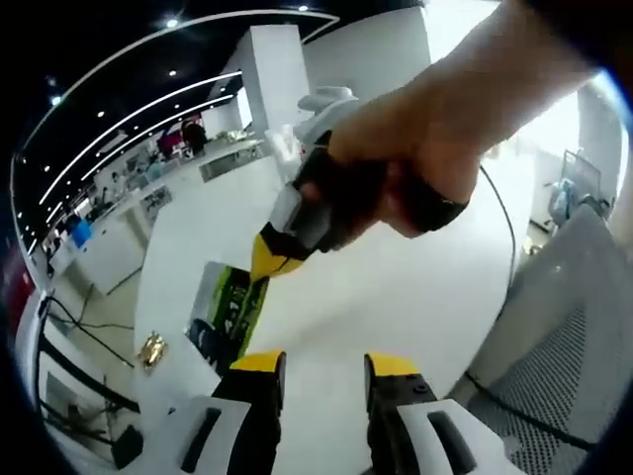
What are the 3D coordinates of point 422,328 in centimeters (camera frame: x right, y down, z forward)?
(10.4, 7.5, 20.0)

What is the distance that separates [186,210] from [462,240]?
83.0cm

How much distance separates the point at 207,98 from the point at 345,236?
659.6 cm

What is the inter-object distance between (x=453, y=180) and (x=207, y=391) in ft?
0.960

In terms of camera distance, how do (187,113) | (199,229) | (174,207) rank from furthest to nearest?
(187,113) > (174,207) > (199,229)

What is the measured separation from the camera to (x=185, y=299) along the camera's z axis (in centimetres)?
28.5

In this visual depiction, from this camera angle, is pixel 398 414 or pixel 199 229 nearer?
pixel 398 414

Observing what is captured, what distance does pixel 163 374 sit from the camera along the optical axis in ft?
0.600

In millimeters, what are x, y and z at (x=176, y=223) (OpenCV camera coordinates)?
(-496, -117, 558)

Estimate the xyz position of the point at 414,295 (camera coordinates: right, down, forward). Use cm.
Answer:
(10.7, 4.4, 23.4)

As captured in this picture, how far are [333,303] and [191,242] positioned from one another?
15.24 inches

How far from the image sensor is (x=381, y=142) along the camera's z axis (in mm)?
108

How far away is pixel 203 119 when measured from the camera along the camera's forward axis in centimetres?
440.3

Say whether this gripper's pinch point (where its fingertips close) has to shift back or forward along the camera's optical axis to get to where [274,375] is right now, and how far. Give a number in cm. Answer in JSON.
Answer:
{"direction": "back", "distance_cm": 4.3}

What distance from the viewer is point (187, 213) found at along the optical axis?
60.0 centimetres

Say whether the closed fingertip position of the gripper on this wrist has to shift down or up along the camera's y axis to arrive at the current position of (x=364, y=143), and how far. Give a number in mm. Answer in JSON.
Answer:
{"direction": "up", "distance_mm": 121}

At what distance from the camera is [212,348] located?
208mm

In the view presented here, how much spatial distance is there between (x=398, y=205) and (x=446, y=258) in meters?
0.195

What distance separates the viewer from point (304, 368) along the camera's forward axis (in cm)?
18.8

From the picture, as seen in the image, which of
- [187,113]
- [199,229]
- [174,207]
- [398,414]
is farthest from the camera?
[187,113]

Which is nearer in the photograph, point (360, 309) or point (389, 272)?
point (360, 309)

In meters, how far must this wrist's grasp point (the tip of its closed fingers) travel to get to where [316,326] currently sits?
0.105

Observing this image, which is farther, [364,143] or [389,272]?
[389,272]

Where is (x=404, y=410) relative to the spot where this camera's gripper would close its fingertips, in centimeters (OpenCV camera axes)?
(3.0, 0.3, -6.8)

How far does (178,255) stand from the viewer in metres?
0.393

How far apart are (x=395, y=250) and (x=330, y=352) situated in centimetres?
17.5

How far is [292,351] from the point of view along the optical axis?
205 millimetres
